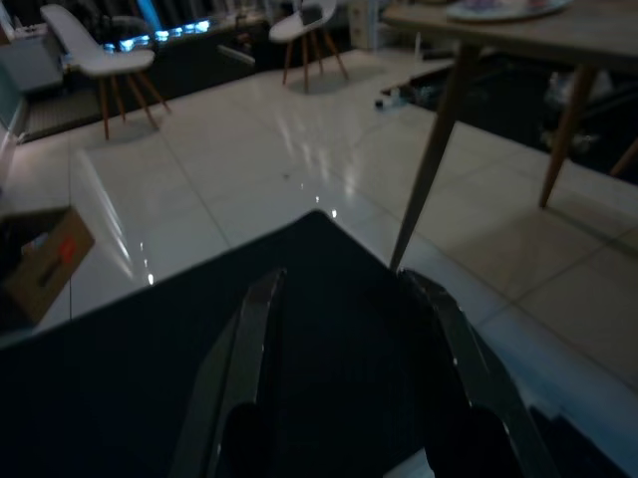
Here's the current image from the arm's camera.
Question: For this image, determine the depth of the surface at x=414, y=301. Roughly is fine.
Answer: 0.10 m.

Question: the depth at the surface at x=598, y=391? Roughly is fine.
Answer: 0.88 m.

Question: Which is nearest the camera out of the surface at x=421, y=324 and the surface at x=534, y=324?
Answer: The surface at x=421, y=324.

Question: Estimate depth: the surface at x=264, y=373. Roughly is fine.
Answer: 0.07 m.

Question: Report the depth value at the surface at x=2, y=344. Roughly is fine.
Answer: 1.19 m.

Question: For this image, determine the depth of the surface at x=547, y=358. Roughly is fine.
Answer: 0.95 m.

